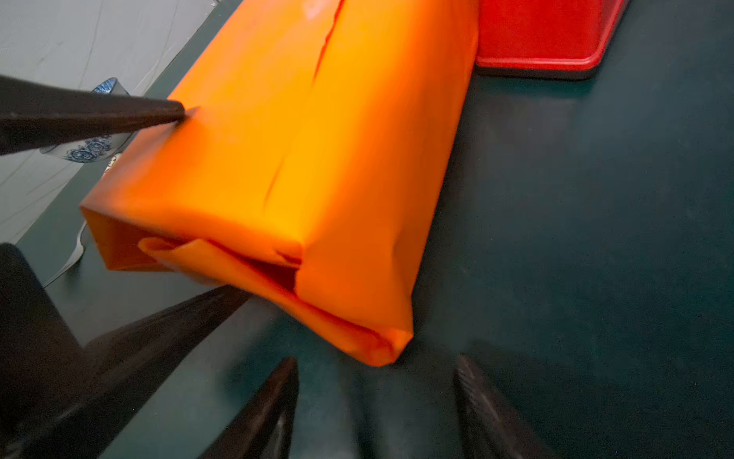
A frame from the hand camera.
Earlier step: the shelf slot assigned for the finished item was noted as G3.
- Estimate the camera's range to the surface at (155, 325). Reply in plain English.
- It's about 0.102 m away.
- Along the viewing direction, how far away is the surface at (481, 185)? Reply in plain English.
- Close to 0.129 m.
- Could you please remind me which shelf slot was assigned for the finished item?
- Slot G3
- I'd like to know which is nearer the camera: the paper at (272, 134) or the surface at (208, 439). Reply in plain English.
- The paper at (272, 134) is nearer the lens.
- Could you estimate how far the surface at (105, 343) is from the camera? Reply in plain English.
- Around 0.095 m.
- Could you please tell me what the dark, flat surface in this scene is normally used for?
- Placing things on
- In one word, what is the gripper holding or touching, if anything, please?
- Package
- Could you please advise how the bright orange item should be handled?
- Grip it gently so its folded outer layer doesn't crease or tear.
